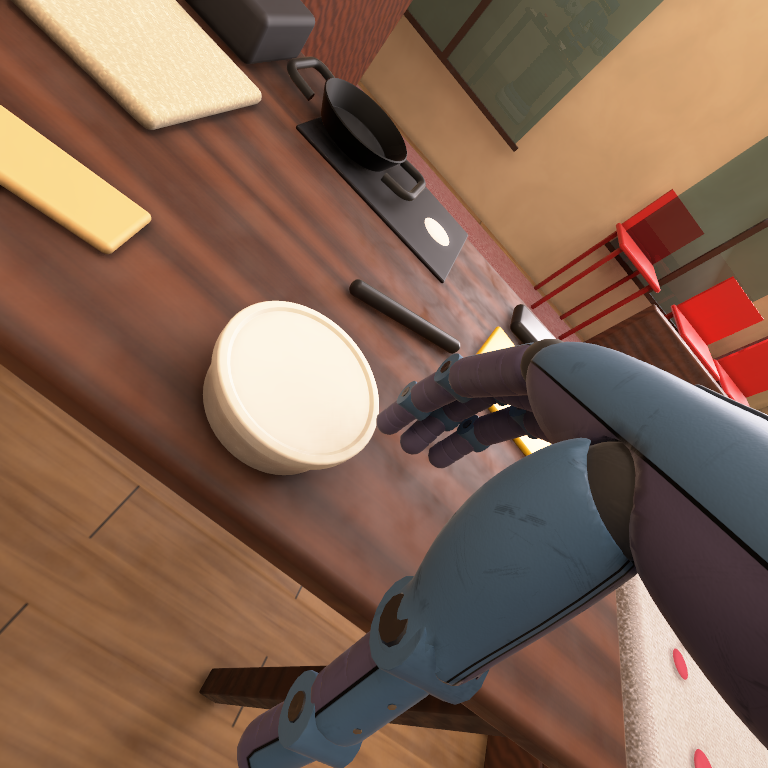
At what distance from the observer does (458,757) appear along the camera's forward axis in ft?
3.67

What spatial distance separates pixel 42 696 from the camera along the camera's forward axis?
2.306 ft

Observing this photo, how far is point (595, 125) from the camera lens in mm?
2479

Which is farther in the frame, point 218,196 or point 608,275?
point 608,275

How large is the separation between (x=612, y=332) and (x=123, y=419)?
2.27m

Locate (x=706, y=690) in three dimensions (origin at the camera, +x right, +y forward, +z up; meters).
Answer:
(0.927, 1.239, -0.881)

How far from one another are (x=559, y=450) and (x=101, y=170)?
0.31m

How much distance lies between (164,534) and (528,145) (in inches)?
111.45

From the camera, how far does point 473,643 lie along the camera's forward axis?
86 mm

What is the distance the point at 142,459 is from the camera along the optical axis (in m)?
0.22

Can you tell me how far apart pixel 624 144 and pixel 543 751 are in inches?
118.91

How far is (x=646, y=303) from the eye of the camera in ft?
9.80

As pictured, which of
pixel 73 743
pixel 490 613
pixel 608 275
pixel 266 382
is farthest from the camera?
pixel 608 275

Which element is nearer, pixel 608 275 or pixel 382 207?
pixel 382 207

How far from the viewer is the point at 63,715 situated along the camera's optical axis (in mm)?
708

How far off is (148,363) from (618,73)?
3.00 metres

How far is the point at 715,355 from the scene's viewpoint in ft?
10.00

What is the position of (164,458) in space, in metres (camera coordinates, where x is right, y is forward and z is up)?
(-0.112, 0.219, -0.038)

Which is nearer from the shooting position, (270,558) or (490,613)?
(490,613)

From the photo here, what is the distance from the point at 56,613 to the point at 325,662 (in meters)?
0.56

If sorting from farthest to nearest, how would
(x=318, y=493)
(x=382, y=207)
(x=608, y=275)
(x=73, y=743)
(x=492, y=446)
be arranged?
(x=608, y=275)
(x=73, y=743)
(x=382, y=207)
(x=492, y=446)
(x=318, y=493)

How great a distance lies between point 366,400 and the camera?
0.27 meters

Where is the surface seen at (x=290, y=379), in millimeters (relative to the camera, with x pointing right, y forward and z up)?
(-52, 241, 3)
